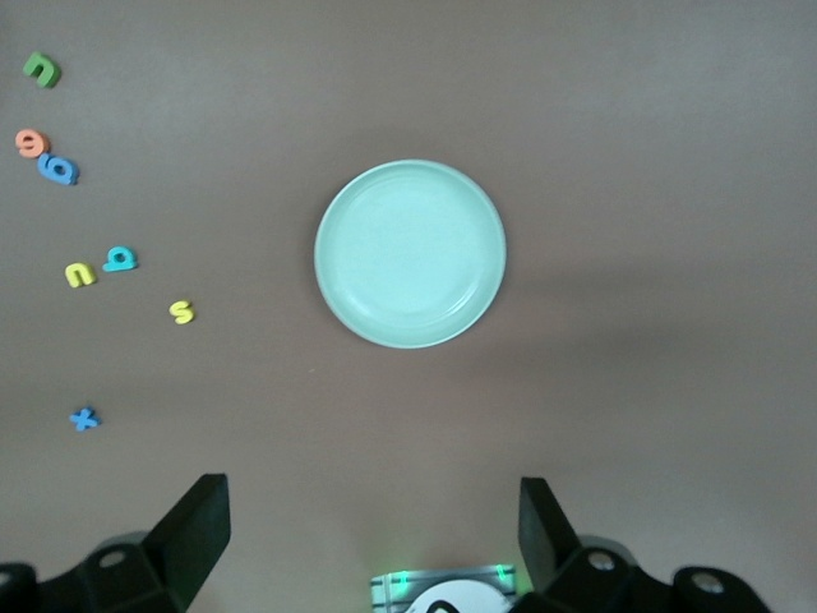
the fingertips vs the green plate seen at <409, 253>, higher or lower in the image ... lower
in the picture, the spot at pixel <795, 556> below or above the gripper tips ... below
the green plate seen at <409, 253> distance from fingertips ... 15.4 in
